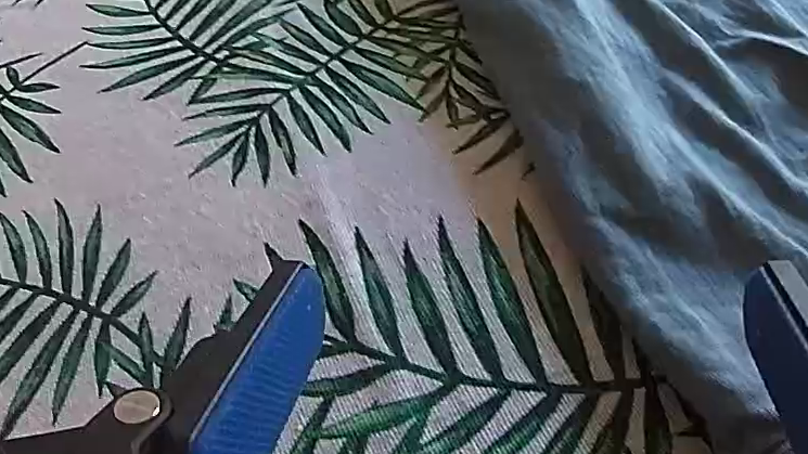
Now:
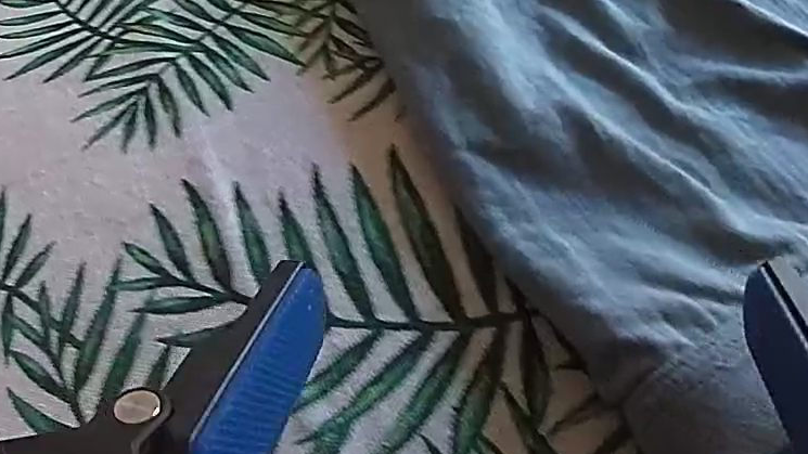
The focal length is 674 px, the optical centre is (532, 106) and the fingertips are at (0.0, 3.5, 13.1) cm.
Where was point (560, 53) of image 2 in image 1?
[684, 120]
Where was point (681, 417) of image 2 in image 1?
out of view
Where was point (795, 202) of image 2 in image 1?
out of view
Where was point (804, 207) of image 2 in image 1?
out of view
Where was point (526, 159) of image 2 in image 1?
[658, 229]
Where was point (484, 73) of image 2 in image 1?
[617, 139]
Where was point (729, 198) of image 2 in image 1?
out of view
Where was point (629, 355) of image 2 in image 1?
[758, 430]
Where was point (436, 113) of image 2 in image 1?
[570, 176]
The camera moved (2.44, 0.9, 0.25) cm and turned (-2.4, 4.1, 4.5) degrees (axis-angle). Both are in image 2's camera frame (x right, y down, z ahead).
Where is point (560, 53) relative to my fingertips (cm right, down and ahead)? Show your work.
Same point in image 1: (684, 120)
Lens distortion: small
Without the rotation = (684, 120) rotated by (2.4, -4.1, -4.5) degrees = (634, 82)
Shift in x = 634 - 560 = 74 px
Pixels from centre = 634 - 532 = 102 px
Depth = (focal length * move right - pixels from centre * move ahead) / shift = (674 * 2.44 - 102 * 0.25) / 74 = (1644.56 - 25.5) / 74 = 1619.06 / 74 = 21.9 cm
Right of the camera = (x - centre x) * depth / focal length = (560 - 532) * 21.9 / 674 = 0.9 cm
Down from the camera = (y - centre y) * depth / focal length = (53 - 106) * 21.9 / 674 = -1.7 cm
Offset = (right, down, depth) - fingertips = (0.9, -1.7, 21.9) - (0.0, 3.5, 13.1) = (0.9, -5.2, 8.8) cm
Is that point where the fingertips would close? no
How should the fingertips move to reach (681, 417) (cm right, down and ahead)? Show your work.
Same point in image 1: out of view, so can't triangulate
Depth by eye ≈ 12.8 cm
Right of the camera ≈ 3.1 cm
Down from the camera ≈ 6.5 cm
Offset = (right, down, depth) - fingertips = (3.1, 6.5, 12.8) - (0.0, 3.5, 13.1) = (3.1, 3.0, -0.3) cm
Is that point where the fingertips would close? no
